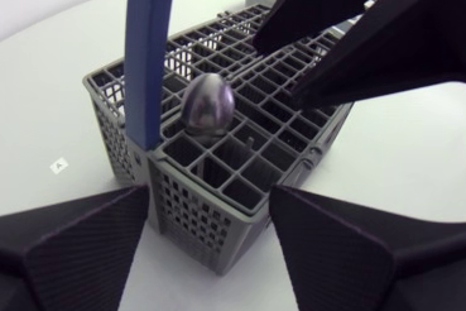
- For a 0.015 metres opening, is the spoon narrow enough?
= nope
